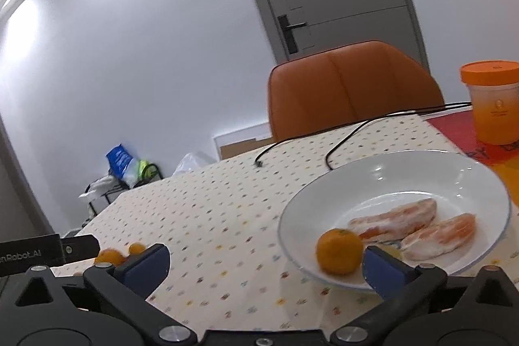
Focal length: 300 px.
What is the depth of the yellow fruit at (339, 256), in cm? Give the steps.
Real size ≈ 3.5 cm
Edges: (339, 228), (339, 274)
Size in pixels = 274 − 228 = 46 px
Depth = focal length × real size ÷ size in pixels = 300 × 3.5 ÷ 46 = 22.8 cm
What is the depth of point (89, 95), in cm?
187.2
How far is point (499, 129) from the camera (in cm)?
31.4
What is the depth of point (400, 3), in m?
1.389
